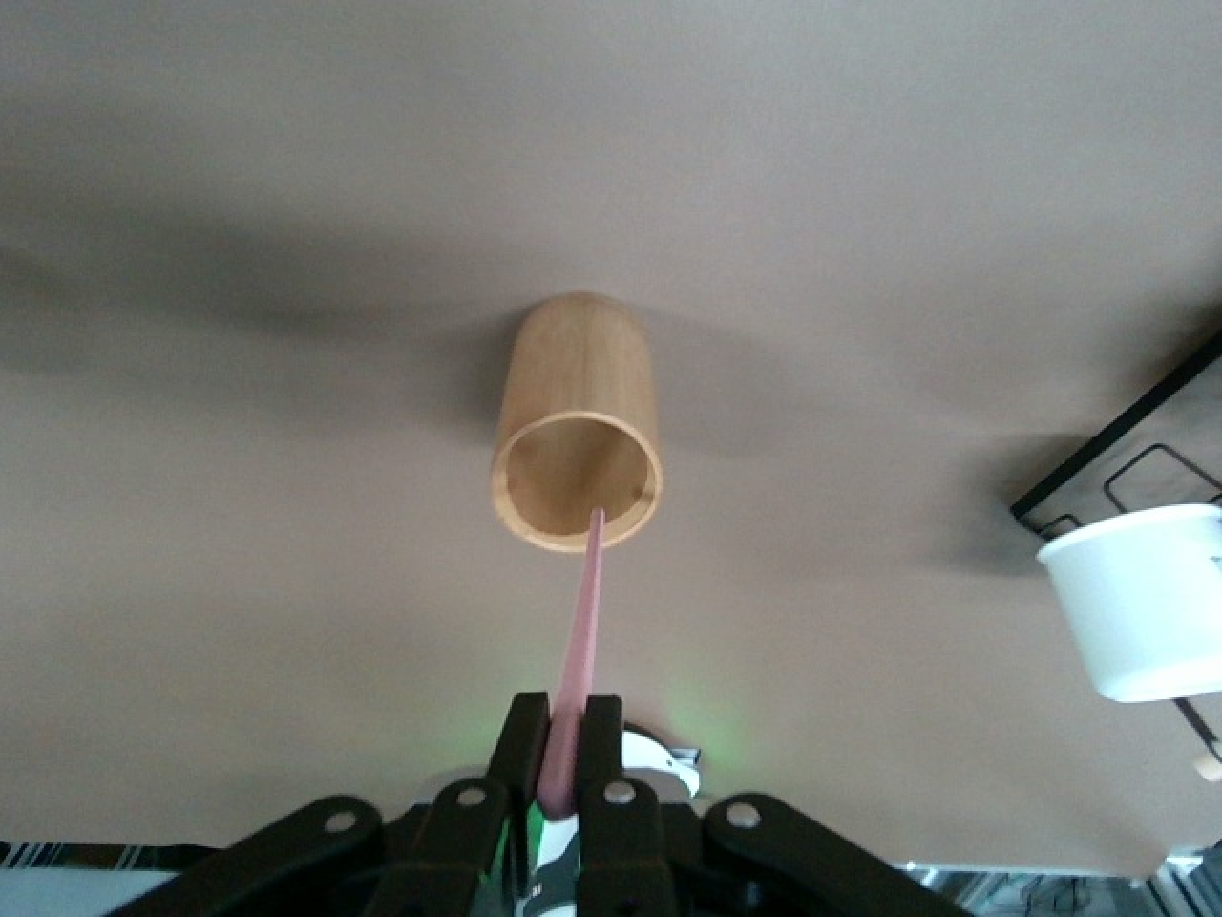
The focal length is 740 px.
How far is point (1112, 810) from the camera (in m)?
0.755
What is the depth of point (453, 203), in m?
0.388
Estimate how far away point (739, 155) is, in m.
0.374
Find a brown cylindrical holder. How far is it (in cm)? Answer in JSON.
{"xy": [575, 453], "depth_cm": 41.0}
